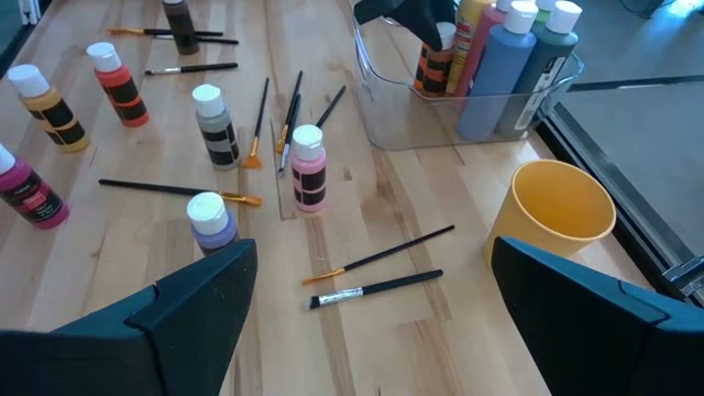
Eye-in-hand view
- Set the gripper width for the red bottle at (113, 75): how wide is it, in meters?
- Something like 0.033 meters.
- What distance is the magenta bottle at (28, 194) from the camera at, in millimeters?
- Looks like 322 millimeters.
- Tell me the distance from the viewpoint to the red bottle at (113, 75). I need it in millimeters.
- About 399 millimeters from the camera.
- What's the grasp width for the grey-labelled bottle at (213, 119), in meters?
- Somewhere near 0.031 meters.
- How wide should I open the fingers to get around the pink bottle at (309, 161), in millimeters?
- 31 millimeters, roughly.
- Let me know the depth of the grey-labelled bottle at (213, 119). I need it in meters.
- Its depth is about 0.362 meters.
